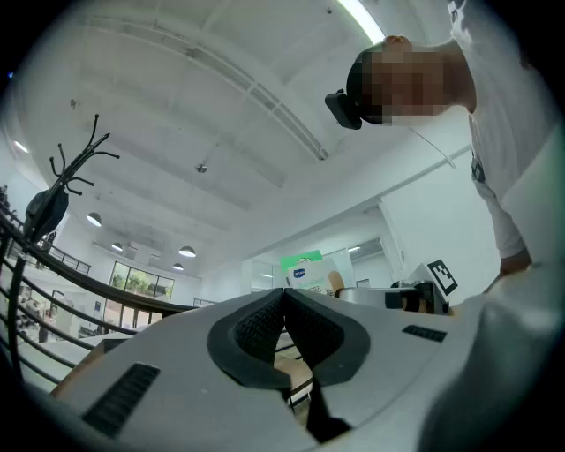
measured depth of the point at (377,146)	6.7 ft.
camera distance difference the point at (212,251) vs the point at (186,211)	5.3 ft.
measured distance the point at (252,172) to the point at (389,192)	11.0 ft.
